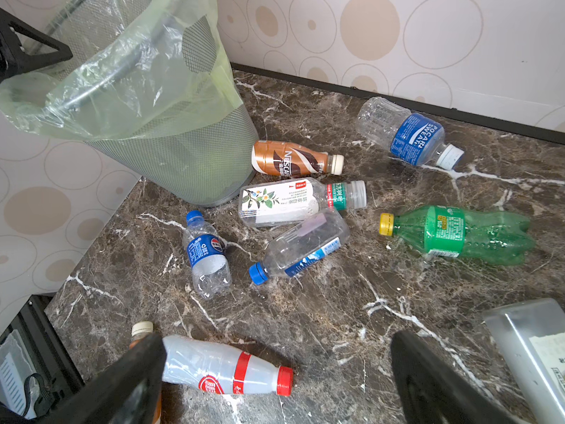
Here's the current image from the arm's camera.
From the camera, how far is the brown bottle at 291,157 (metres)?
0.410 metres
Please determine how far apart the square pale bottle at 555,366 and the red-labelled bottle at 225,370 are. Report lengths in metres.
0.354 metres
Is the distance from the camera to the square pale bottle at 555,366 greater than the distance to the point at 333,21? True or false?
false
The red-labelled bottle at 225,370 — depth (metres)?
0.321 metres
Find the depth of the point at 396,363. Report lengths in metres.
0.093 metres
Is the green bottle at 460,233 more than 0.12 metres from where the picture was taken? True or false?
true
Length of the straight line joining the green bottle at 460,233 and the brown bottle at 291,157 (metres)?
0.258 metres
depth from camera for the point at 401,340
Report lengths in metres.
0.090 metres
